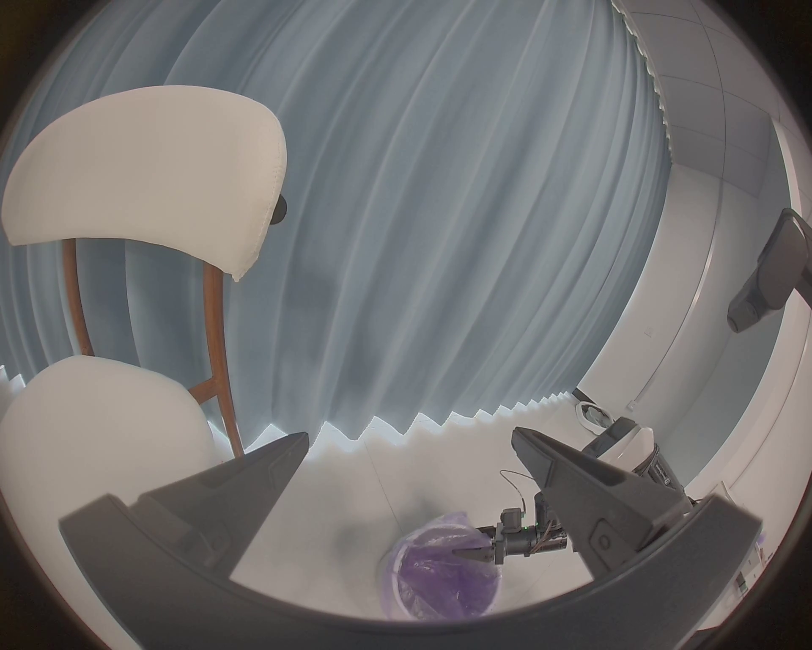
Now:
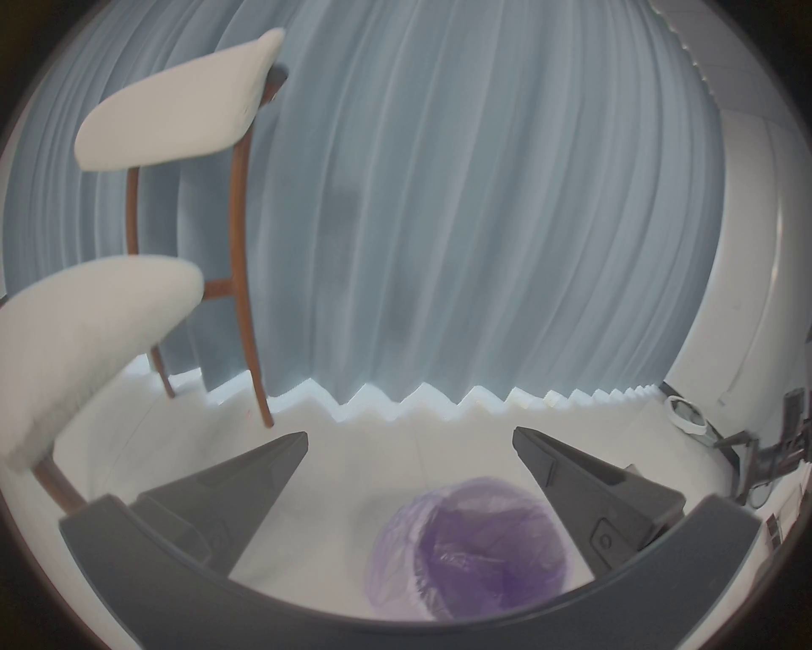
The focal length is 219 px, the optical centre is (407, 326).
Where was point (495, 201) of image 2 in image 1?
[451, 275]
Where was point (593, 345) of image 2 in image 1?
[516, 374]
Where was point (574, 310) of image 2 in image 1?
[502, 352]
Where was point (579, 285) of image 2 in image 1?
[509, 333]
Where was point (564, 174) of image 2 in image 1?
[514, 247]
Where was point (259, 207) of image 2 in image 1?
[228, 291]
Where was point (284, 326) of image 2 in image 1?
[252, 389]
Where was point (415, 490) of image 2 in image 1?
[383, 512]
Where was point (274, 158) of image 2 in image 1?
hidden
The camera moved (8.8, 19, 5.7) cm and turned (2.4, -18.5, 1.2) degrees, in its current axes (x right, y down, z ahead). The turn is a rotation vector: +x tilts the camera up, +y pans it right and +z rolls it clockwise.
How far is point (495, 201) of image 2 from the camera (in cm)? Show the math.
Match in image 1: (451, 275)
Lens distortion: too large to triangulate
Depth by eye: about 48.4 cm
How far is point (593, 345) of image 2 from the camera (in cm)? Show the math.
Match in image 1: (516, 374)
Lens distortion: too large to triangulate
Depth by eye: about 73.9 cm
